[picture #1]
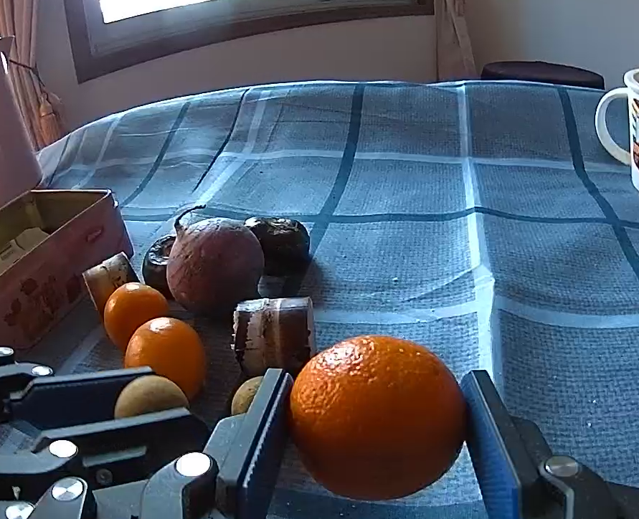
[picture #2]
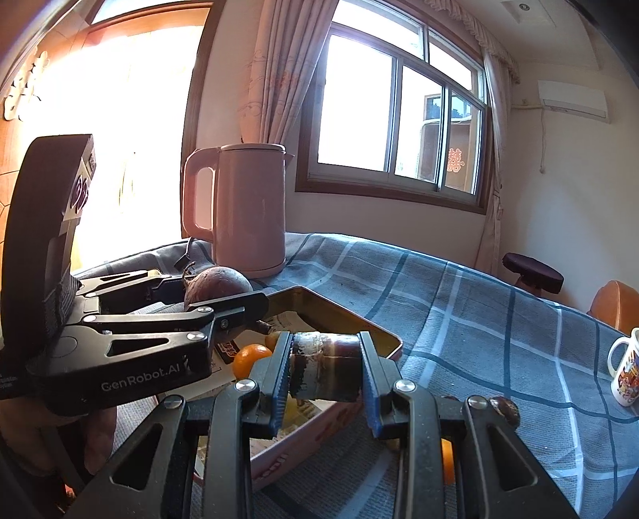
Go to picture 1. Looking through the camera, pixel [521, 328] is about 0.179 m away.
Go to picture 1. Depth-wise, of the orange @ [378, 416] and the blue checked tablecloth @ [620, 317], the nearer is the orange.
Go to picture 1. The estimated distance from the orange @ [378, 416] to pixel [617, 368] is 0.133 m.
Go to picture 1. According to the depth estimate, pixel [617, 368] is 0.156 m from the camera.
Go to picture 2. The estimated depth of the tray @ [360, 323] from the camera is 0.240 m.
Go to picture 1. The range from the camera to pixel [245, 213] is 0.328 m.
